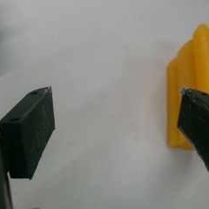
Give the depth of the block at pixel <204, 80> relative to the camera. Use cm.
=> Its depth is about 15.6 cm.
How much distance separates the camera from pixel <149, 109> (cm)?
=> Somewhere near 20.8 cm.
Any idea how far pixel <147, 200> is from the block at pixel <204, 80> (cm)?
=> Roughly 11.5 cm in a straight line.
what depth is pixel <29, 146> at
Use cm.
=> Around 7.9 cm.
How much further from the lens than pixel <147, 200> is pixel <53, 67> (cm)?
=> by 4.2 cm
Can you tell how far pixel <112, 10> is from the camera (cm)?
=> It's about 26.3 cm away.
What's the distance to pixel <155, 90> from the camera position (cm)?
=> 22.0 cm.
